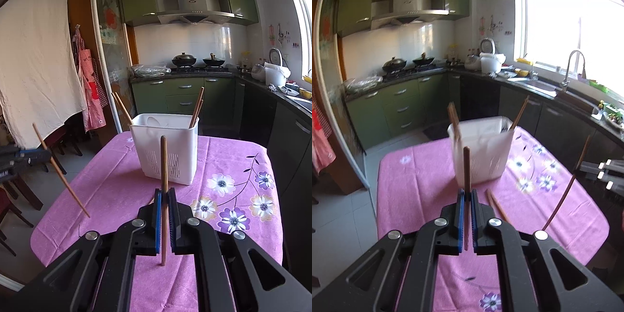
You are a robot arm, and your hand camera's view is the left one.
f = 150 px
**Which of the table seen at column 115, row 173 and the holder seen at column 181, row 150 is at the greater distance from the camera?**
table

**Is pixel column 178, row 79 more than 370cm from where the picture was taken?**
no

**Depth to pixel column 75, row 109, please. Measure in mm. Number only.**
1191

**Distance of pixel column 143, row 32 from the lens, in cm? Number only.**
161.6

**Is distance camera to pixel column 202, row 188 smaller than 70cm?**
yes

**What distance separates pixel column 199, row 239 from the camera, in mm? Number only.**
64

